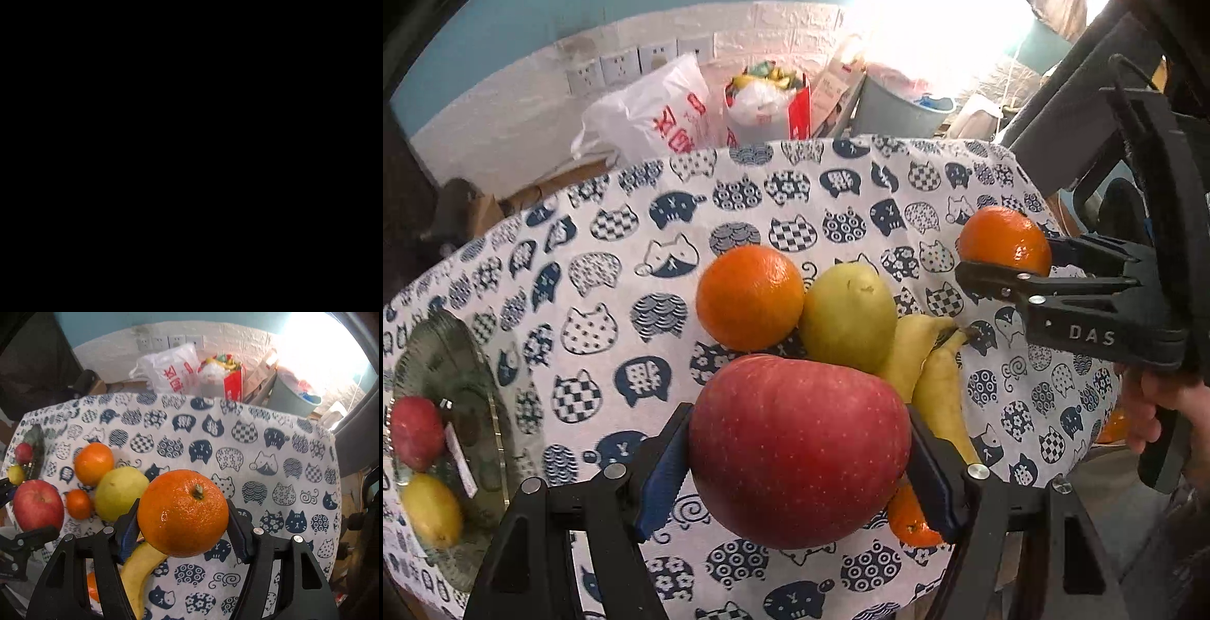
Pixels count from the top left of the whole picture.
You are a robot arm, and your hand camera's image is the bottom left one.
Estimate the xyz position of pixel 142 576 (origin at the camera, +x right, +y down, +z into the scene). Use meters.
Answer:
(-0.050, 0.136, 0.136)

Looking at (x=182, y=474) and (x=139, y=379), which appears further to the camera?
(x=139, y=379)

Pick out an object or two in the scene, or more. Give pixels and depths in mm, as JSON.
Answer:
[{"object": "bananas", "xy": [139, 568], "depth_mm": 140}, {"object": "small mandarin", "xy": [78, 504], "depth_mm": 164}]

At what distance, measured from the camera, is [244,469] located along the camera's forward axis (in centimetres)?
20.7

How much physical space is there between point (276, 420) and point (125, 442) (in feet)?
0.863

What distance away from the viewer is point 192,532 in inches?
2.90

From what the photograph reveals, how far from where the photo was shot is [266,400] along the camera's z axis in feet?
1.959

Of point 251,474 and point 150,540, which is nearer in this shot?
point 150,540

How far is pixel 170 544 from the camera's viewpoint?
74mm

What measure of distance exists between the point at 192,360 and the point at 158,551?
27.99 inches

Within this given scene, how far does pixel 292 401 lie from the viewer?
41.9 cm

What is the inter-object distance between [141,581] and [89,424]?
293mm

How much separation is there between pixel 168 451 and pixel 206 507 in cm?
15.5

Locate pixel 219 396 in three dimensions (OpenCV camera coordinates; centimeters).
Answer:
(14.6, -27.3, 52.0)

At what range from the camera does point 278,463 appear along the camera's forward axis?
200 millimetres

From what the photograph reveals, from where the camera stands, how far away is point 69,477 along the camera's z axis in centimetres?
21.0

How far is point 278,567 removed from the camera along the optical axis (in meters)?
0.142
